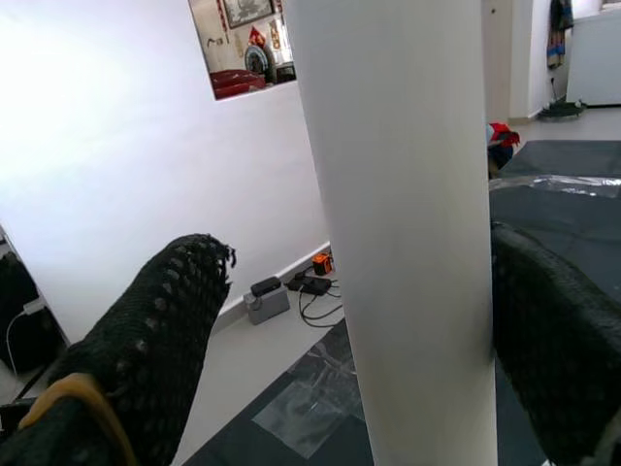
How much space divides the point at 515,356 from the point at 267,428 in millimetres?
263

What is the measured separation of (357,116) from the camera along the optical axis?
6.4 centimetres

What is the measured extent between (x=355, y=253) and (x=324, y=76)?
0.03 metres

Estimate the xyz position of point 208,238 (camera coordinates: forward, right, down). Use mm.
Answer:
(97, -26, 3)

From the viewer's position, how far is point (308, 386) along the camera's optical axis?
0.32 meters

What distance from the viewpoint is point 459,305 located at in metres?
0.07

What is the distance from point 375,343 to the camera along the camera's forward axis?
0.08 metres

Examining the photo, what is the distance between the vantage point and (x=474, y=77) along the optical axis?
66mm

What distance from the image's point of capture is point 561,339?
0.07m

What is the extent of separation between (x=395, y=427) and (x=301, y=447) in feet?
0.72

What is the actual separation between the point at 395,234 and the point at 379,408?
4.4 centimetres

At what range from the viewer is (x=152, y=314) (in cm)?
6.8

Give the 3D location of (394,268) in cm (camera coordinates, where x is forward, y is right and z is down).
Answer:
(7.2, 1.5, 0.8)

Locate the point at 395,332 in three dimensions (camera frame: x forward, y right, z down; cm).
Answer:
(7.7, 1.6, 2.1)

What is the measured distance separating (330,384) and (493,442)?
0.24 meters

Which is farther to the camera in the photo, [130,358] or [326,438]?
[326,438]

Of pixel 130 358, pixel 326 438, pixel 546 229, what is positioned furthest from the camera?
pixel 546 229

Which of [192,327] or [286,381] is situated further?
[286,381]

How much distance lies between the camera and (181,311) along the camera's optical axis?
0.07 meters

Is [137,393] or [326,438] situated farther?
[326,438]

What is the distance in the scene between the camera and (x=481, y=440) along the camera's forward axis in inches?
3.54

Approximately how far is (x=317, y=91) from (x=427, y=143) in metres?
0.02

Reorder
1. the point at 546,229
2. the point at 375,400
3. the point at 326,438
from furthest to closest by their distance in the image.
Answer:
the point at 546,229, the point at 326,438, the point at 375,400
